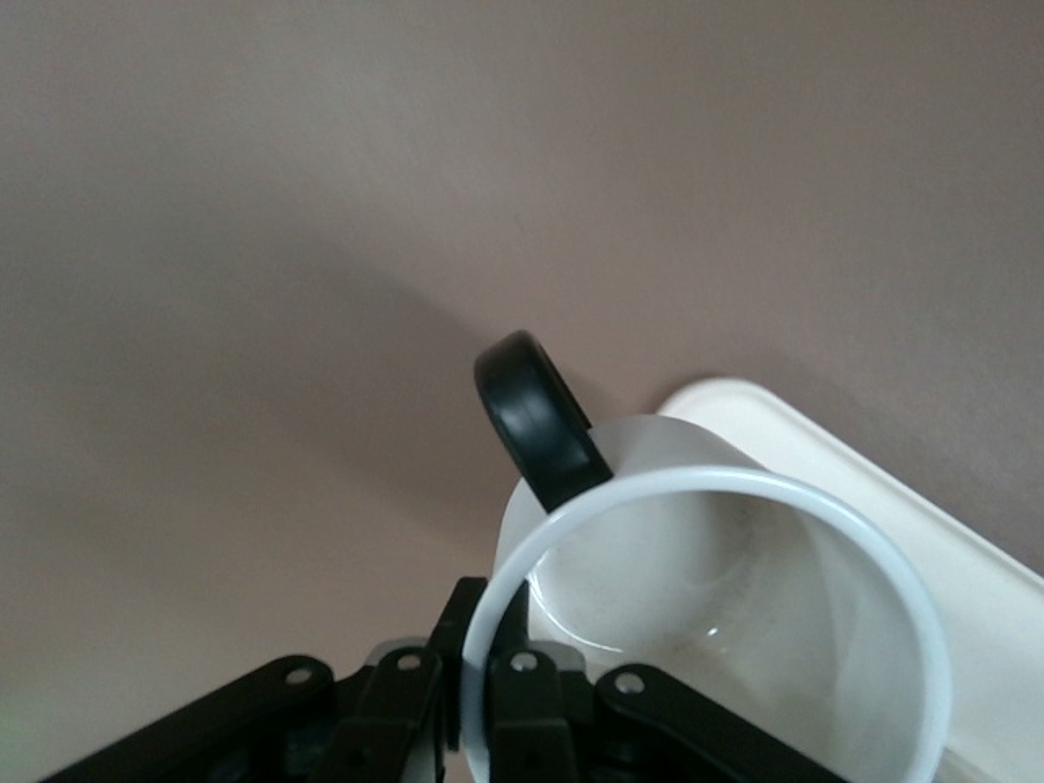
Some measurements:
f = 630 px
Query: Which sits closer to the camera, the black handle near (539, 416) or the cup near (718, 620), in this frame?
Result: the black handle
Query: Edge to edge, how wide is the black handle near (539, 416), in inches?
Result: 0.7 in
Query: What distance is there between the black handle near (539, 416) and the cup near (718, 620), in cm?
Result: 11.4 cm
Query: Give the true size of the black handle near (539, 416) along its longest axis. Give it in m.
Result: 0.035 m
